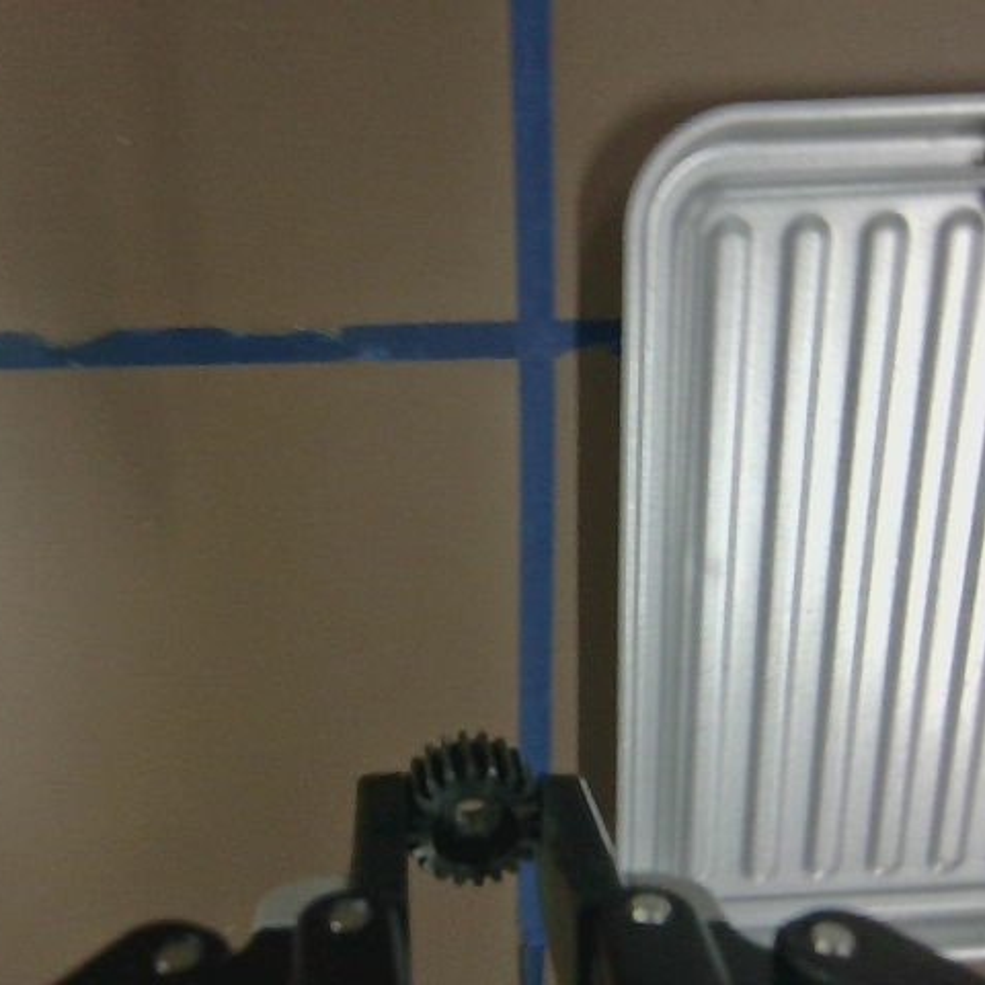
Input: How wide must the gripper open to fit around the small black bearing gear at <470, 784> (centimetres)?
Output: Around 1.8 centimetres across.
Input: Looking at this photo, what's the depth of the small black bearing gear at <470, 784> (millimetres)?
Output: It's about 149 millimetres away.
